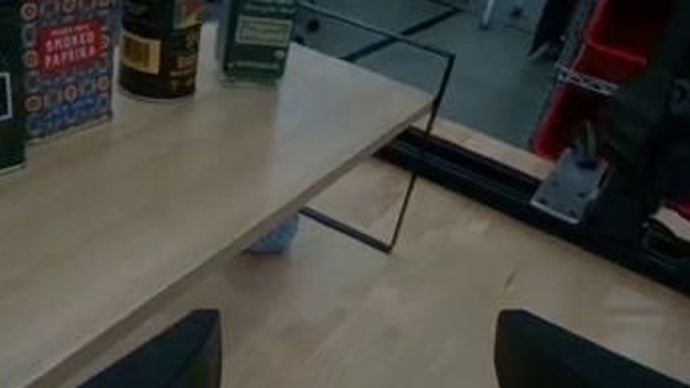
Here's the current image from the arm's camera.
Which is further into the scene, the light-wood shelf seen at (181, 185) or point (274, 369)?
point (274, 369)

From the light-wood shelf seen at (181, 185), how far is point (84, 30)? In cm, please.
9.0 centimeters

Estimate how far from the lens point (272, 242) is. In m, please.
0.527 meters

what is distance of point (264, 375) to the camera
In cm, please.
41.6 centimeters

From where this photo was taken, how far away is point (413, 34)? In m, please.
3.923 meters

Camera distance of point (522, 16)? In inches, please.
186.7 inches

